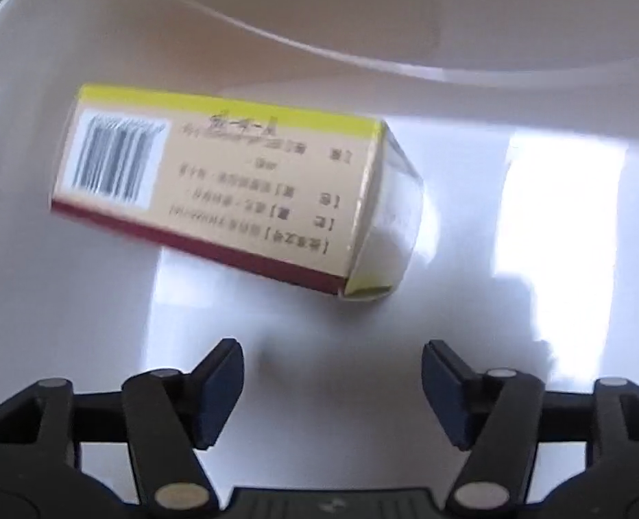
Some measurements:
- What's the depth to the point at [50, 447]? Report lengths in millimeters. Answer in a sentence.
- The estimated depth of the point at [50, 447] from the camera is 66 mm.
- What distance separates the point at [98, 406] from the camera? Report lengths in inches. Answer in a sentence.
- The range from the camera to the point at [98, 406] is 3.4 in.
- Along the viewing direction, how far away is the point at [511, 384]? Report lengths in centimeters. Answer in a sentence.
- Seen from the camera, the point at [511, 384] lies at a depth of 9.0 cm.
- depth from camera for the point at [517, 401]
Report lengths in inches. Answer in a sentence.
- From the viewpoint of this photo, the point at [517, 401] is 3.2 in away.
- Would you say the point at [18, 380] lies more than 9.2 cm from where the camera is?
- yes
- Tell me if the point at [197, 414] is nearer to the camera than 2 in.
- no
